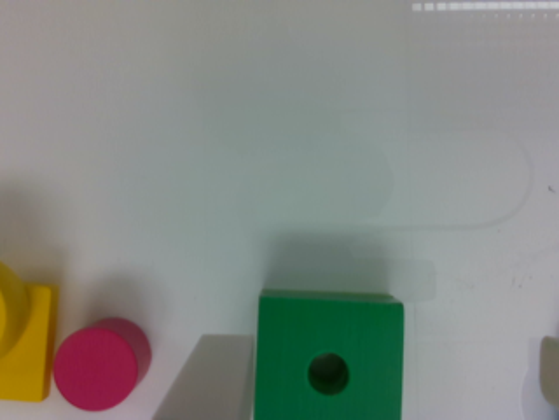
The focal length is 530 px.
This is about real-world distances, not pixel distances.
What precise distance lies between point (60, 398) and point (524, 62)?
26.1 cm

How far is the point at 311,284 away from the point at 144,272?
77 millimetres

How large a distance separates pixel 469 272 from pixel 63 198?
0.617 ft

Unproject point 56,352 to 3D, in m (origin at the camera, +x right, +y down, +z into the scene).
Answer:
(-0.092, 0.058, 0.221)

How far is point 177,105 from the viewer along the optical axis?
0.25m

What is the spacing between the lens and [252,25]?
0.819 feet

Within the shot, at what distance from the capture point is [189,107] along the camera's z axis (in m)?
0.25

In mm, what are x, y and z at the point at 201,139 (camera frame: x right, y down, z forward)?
(-37, -32, 248)

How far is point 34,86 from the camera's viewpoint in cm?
24.9

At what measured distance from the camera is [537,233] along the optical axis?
246 mm

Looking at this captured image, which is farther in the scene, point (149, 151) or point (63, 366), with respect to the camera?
point (149, 151)

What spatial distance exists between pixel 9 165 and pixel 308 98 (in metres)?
0.14

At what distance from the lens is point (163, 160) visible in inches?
9.74

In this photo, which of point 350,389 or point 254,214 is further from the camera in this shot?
point 254,214

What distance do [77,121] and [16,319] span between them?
0.298ft

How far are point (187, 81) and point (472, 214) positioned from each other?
145mm

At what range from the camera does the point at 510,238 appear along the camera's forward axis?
24.6 cm

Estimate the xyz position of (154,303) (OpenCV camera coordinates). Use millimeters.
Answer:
(-58, 43, 245)

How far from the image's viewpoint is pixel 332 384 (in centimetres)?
22.9

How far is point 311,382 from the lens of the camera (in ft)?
0.73

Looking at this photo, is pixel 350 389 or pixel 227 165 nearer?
pixel 350 389
